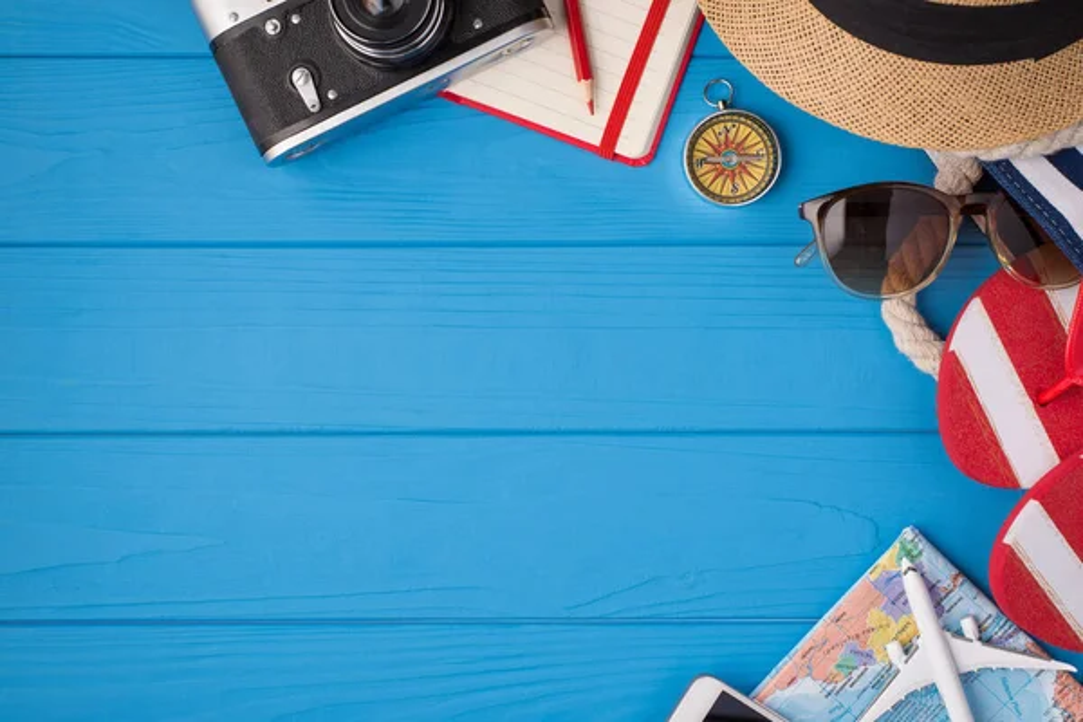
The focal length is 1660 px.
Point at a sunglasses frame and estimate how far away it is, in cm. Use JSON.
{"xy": [957, 217], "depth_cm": 75.5}
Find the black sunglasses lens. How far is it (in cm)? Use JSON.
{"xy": [885, 239], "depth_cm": 75.7}
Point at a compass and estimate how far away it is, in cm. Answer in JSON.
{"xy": [731, 154], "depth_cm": 78.0}
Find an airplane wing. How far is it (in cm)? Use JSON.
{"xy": [997, 657], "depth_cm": 77.1}
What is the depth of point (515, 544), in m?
0.795
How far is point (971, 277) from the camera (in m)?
0.789
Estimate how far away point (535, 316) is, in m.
0.792
